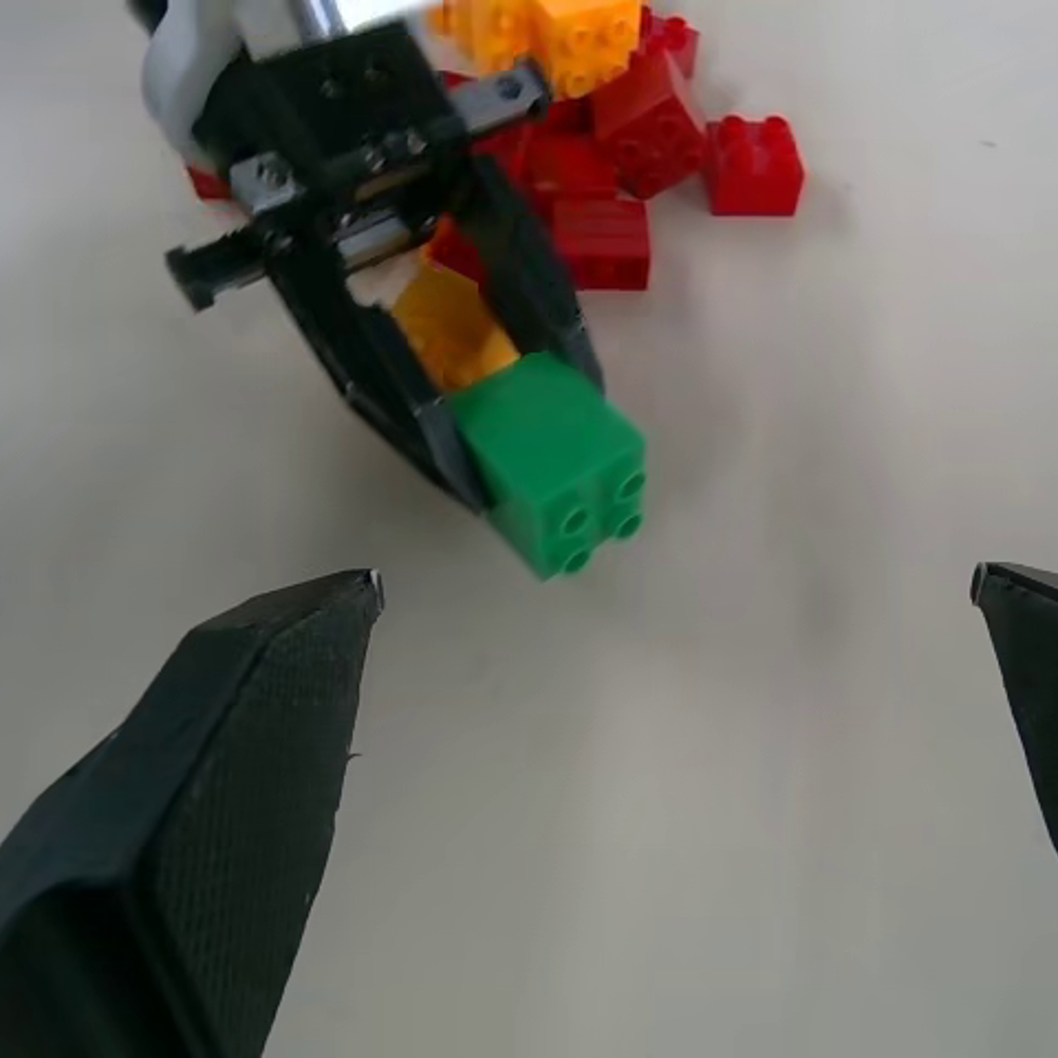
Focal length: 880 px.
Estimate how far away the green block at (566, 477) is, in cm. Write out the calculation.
Actual span ≈ 4.6 cm
Endpoints: (510, 369), (600, 543)
Span in the image = √((600 − 510)² + (543 − 369)²) = 196 px
Distance = focal length × actual span / span in the image = 880 × 4.6 / 196 = 20.7 cm
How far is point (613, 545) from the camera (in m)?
0.23
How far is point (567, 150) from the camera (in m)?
0.28
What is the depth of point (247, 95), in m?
0.17
